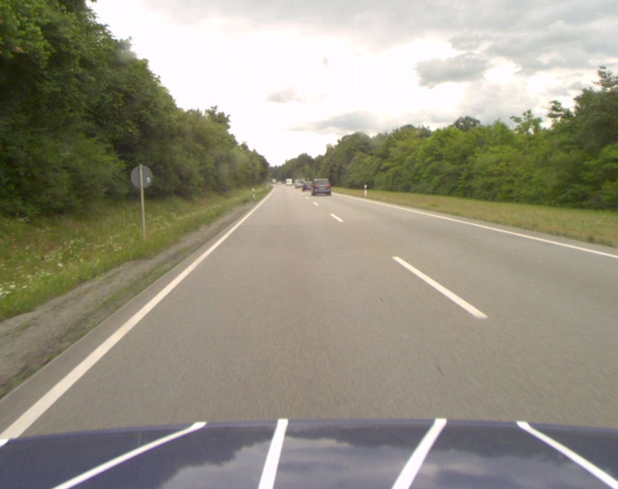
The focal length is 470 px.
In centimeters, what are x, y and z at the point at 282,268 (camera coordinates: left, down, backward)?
(52, 42, -892)

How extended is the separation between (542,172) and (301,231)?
26576 mm

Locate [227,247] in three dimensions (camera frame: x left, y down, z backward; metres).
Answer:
(2.15, 0.02, -12.05)

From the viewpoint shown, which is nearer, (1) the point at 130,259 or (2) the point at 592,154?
(1) the point at 130,259

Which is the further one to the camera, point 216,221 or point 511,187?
point 511,187

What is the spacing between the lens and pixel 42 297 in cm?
683

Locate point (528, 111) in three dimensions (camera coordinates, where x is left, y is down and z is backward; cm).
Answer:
(-2100, -1298, -4500)

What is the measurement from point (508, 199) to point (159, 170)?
28.4 meters

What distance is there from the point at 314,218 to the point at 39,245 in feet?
36.4

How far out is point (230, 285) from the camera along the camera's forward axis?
768cm

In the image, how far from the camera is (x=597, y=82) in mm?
27754

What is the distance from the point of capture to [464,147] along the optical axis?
4978cm

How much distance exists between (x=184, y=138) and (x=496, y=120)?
129ft

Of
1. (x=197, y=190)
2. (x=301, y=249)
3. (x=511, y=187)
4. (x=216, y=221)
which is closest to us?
(x=301, y=249)

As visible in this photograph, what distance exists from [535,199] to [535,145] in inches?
414

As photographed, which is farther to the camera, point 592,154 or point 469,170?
point 469,170

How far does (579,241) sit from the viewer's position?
11490mm

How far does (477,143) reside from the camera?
50.8m

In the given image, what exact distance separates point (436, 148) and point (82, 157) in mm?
52150

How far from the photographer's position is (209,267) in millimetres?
9268

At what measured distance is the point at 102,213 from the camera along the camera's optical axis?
668 inches

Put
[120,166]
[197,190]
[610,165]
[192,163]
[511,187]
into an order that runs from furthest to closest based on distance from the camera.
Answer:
[511,187], [197,190], [192,163], [610,165], [120,166]

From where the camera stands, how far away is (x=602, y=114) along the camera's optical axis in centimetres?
2571
